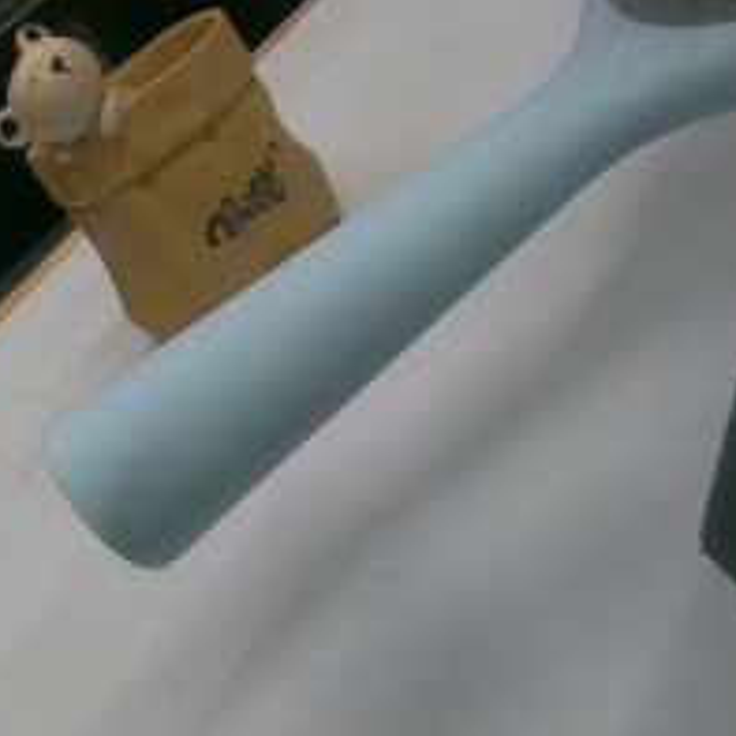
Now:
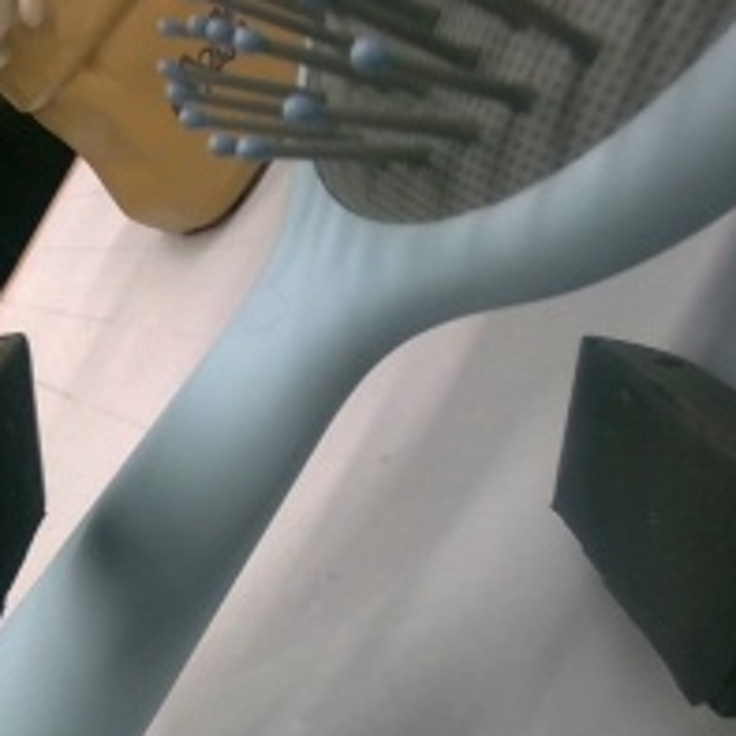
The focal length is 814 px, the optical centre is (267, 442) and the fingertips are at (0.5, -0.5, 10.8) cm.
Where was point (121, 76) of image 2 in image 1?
[168, 198]
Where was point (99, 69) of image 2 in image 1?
[151, 187]
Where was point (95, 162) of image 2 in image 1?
[114, 265]
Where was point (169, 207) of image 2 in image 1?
[175, 319]
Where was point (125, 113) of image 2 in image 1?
[163, 230]
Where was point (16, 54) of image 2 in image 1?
[81, 156]
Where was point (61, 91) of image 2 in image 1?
[111, 197]
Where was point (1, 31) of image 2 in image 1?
[76, 134]
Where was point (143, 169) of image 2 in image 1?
[161, 281]
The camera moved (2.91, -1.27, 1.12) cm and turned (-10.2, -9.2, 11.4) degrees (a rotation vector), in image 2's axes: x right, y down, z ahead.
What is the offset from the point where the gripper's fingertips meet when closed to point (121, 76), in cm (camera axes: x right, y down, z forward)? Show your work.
In image 1: (168, 198)
Lens distortion: small
Corrected for the turn = (168, 198) rotated by (10.2, 9.2, -11.4) degrees = (232, 47)
Parallax in x = 232 - 121 = 111 px
Pixels from centre = 232 - 267 = -35 px
Depth = (focal length * move right - pixels from centre * move ahead) / parallax = (814 * 2.91 - (-35) * 1.12) / 111 = (2368.74 - (-39.2)) / 111 = 2407.94 / 111 = 21.7 cm
Right of the camera = (x - centre x) * depth / focal length = (121 - 267) * 21.7 / 814 = -3.9 cm
Down from the camera = (y - centre y) * depth / focal length = (76 - 442) * 21.7 / 814 = -9.8 cm
From the fingertips = (right, down, depth) - fingertips = (-3.9, -9.8, 21.7) - (0.5, -0.5, 10.8) = (-4.4, -9.3, 10.9) cm
If I closed now, would that point be between the fingertips? no
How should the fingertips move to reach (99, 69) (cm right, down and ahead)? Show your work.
In image 1: (151, 187)
Lens distortion: small
Corrected for the turn = (151, 187) rotated by (10.2, 9.2, -11.4) degrees = (213, 40)
Parallax in x = 213 - 99 = 114 px
Pixels from centre = 213 - 267 = -54 px
Depth = (focal length * move right - pixels from centre * move ahead) / parallax = (814 * 2.91 - (-54) * 1.12) / 114 = (2368.74 - (-60.48)) / 114 = 2429.22 / 114 = 21.3 cm
Right of the camera = (x - centre x) * depth / focal length = (99 - 267) * 21.3 / 814 = -4.4 cm
Down from the camera = (y - centre y) * depth / focal length = (69 - 442) * 21.3 / 814 = -9.8 cm
From the fingertips = (right, down, depth) - fingertips = (-4.4, -9.8, 21.3) - (0.5, -0.5, 10.8) = (-4.9, -9.3, 10.5) cm
If I closed now, would that point be between the fingertips? no
